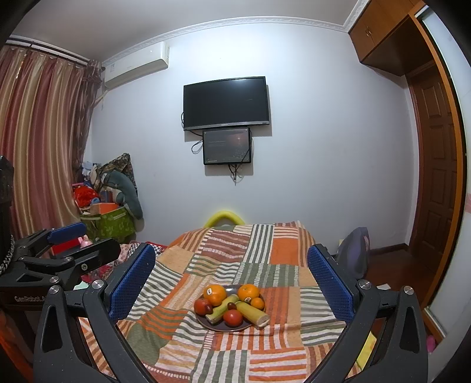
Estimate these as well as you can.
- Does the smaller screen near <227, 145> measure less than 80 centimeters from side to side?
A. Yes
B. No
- A
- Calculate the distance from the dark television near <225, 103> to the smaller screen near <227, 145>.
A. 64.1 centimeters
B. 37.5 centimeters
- B
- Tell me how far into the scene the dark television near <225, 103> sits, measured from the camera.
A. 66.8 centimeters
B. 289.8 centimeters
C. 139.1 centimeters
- C
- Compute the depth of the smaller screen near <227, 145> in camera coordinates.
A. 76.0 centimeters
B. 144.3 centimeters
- B
